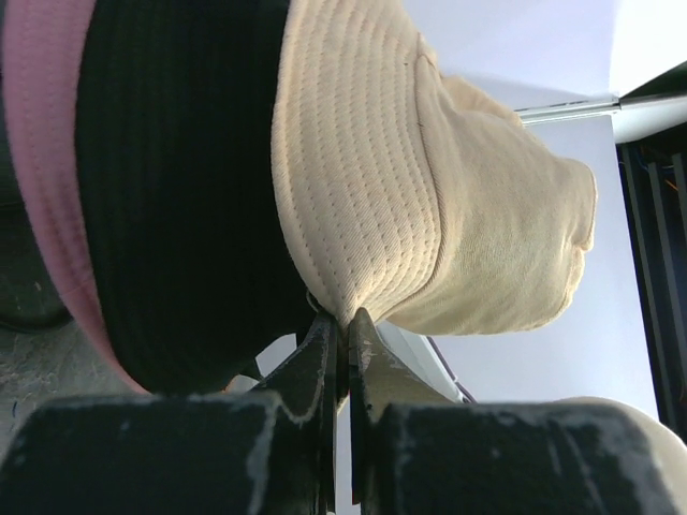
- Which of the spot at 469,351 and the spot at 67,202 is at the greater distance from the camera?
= spot at 469,351
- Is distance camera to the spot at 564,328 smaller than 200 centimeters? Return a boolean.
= true
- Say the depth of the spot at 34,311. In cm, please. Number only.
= 22.1
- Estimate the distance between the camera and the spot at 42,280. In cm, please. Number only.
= 23.1
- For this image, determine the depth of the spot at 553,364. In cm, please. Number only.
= 96.6
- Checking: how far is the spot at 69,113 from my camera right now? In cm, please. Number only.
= 12.5
